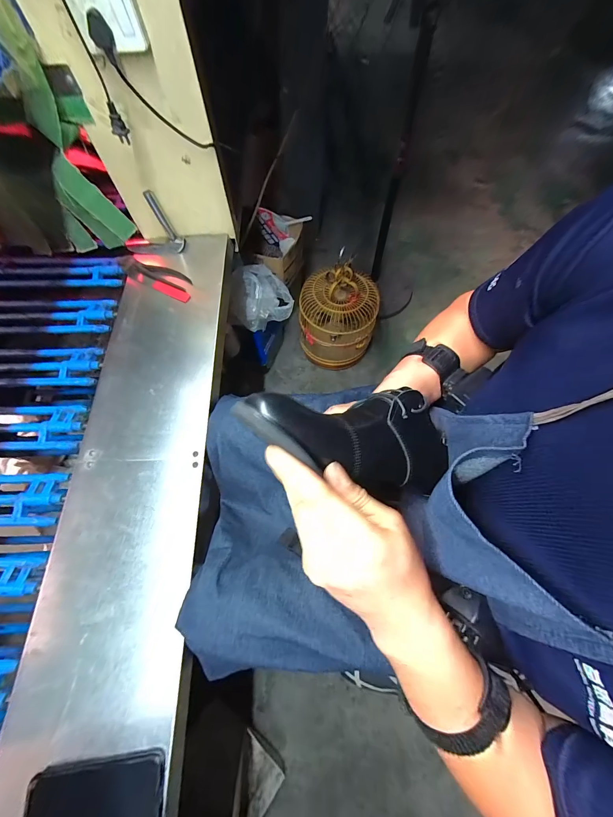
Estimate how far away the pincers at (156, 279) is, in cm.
71.0
